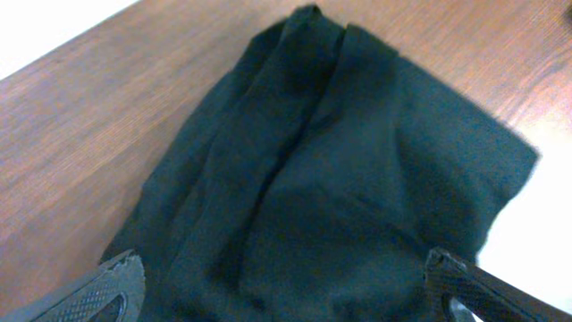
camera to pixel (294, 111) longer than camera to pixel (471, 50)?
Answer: no
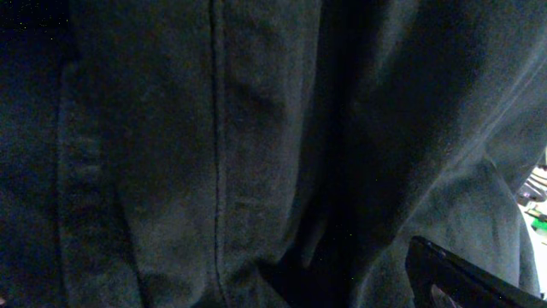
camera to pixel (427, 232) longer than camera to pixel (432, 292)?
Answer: yes
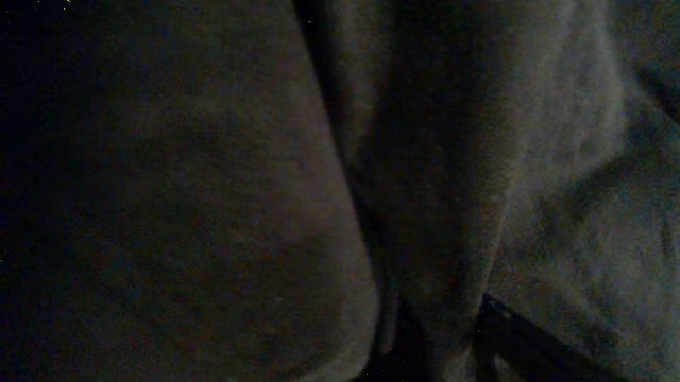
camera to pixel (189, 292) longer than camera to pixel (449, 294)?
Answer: no
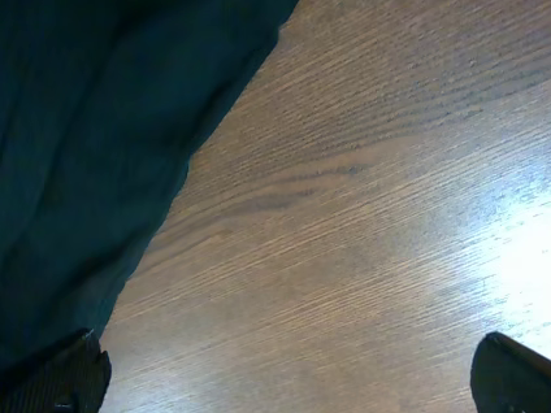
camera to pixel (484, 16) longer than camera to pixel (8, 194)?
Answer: no
